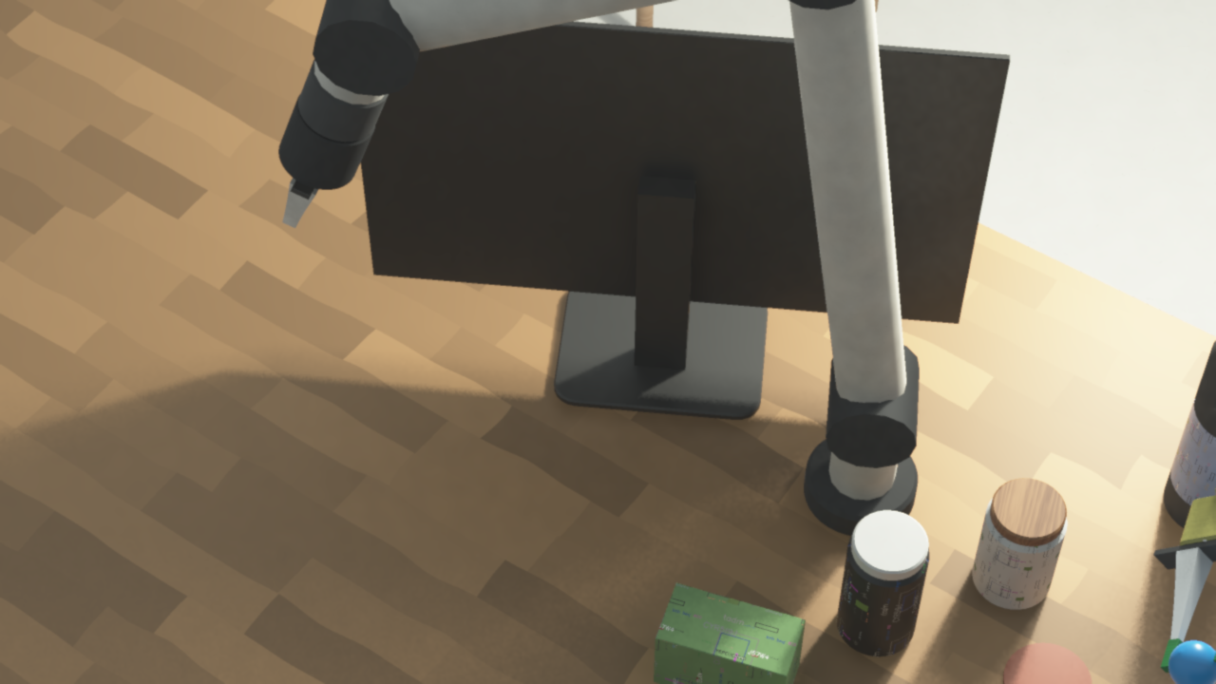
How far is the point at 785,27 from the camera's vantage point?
12.358ft

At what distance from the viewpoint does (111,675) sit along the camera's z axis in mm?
2226

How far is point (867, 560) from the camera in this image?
2135 mm

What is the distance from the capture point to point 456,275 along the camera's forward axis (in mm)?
2410

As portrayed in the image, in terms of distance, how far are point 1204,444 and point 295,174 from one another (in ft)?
2.991

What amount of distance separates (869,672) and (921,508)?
0.203 metres

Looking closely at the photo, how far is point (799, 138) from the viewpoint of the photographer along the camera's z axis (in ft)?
7.210

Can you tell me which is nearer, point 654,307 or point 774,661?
point 774,661

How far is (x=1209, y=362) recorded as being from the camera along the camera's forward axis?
2.183 m

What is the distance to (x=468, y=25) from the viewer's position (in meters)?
1.879

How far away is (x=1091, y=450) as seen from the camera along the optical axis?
2.400 meters

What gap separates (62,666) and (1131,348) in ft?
3.819

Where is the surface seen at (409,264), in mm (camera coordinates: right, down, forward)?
(-207, -81, 2404)

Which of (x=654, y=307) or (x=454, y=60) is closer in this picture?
(x=454, y=60)

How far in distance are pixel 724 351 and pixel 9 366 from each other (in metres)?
0.764

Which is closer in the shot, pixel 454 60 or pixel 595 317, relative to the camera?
pixel 454 60

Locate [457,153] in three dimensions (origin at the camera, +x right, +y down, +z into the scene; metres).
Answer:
(-0.148, -0.185, 2.264)
